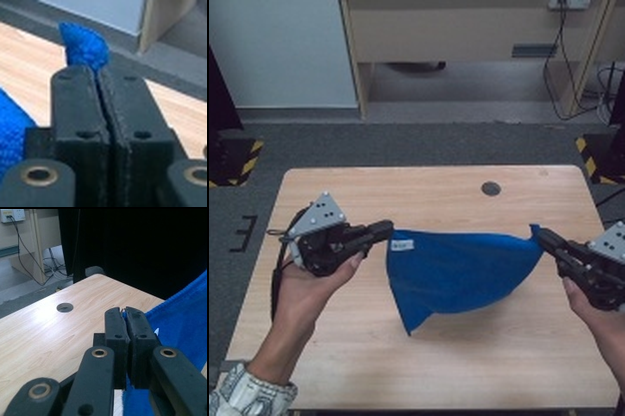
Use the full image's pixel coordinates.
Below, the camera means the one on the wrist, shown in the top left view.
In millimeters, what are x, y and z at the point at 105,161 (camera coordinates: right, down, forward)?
(0, 10, 79)

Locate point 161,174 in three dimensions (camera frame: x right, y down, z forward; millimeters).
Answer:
(9, 12, 78)

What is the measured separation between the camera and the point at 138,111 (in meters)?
0.086

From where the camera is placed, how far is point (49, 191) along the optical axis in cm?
6.5

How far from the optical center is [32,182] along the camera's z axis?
0.067 meters

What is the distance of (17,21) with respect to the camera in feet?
6.158

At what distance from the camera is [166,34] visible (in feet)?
6.460

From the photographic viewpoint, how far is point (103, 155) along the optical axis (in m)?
0.078

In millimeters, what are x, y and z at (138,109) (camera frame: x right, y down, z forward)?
(6, 1, 86)

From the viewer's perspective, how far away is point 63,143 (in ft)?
0.250

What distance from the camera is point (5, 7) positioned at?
1.968 metres

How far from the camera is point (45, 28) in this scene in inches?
73.18
